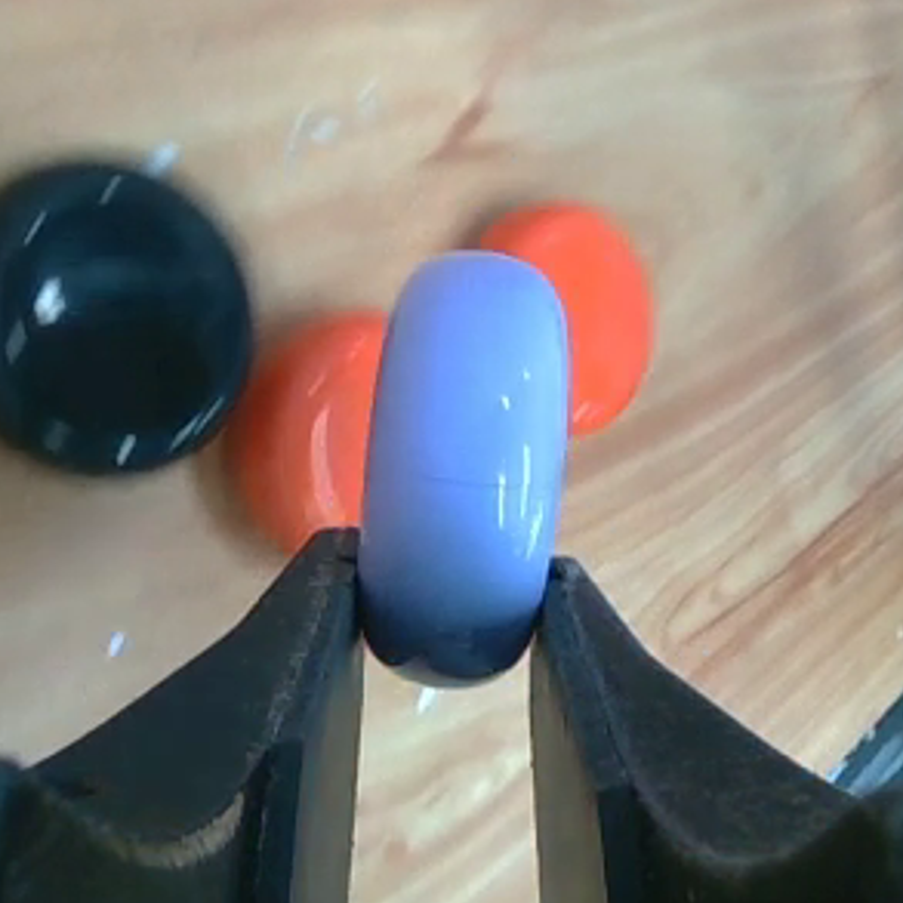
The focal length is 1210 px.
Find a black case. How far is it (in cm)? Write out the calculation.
Position in the image: (97, 318)
Edges: (97, 161), (97, 473)
Span in the image = 473 - 161 = 312 px
Actual span ~ 4.5 cm
Depth = focal length * actual span / span in the image = 1210 * 4.5 / 312 = 17.5 cm
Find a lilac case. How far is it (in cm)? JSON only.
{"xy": [469, 445], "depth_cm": 11.5}
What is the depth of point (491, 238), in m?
0.239
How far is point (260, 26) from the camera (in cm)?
21.4
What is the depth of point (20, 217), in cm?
16.5
